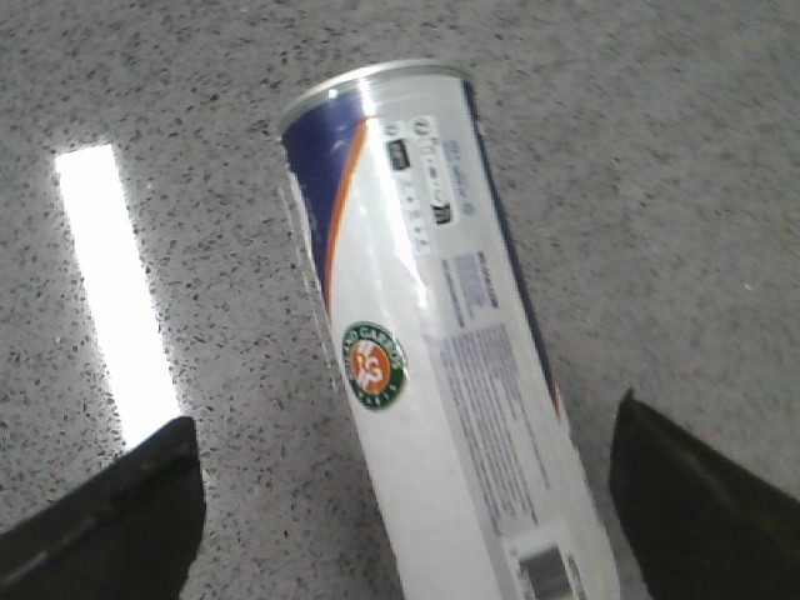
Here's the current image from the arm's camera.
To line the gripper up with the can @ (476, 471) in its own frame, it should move 2.1 centimetres right and 4.8 centimetres down.
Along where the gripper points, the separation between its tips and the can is 5.8 centimetres.
